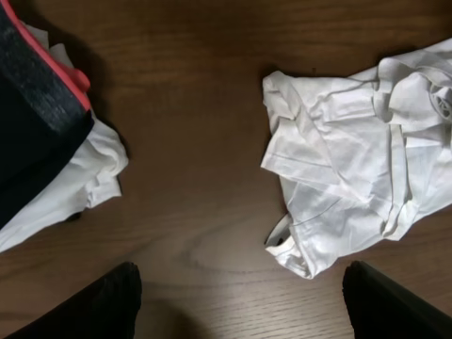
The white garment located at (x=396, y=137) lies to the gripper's right.
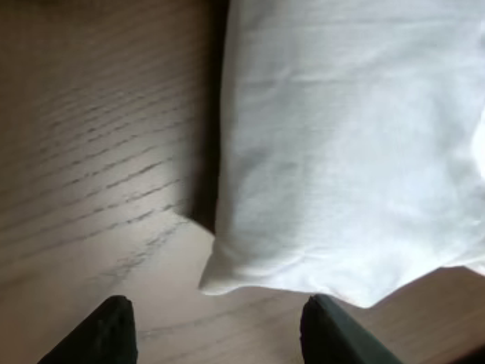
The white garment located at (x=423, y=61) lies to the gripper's right.
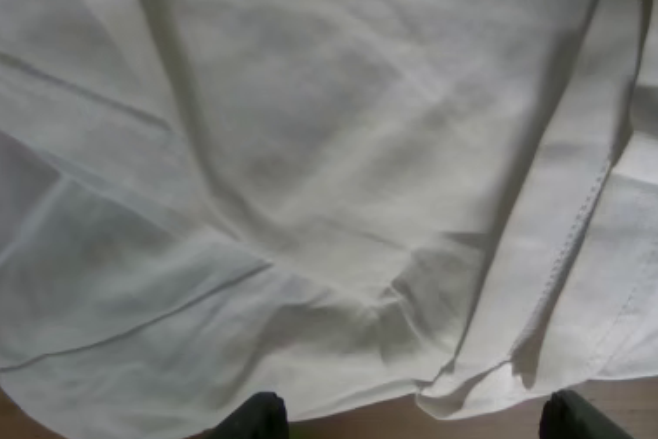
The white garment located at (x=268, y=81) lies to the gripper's left.
